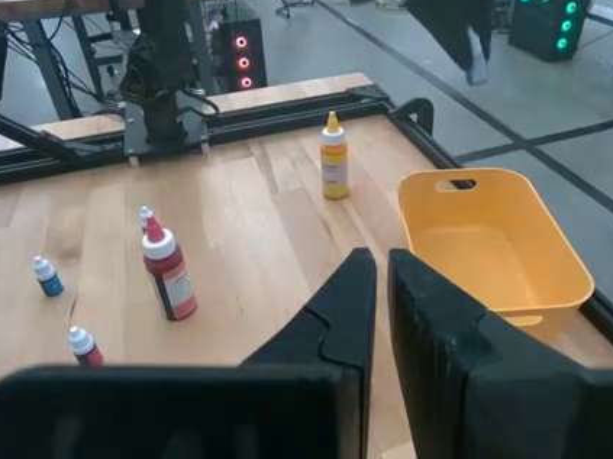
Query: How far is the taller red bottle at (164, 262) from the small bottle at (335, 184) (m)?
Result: approx 0.260 m
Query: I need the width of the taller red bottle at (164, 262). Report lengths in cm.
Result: 3.2 cm wide.
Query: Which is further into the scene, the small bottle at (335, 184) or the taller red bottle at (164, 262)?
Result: The small bottle sits farther back.
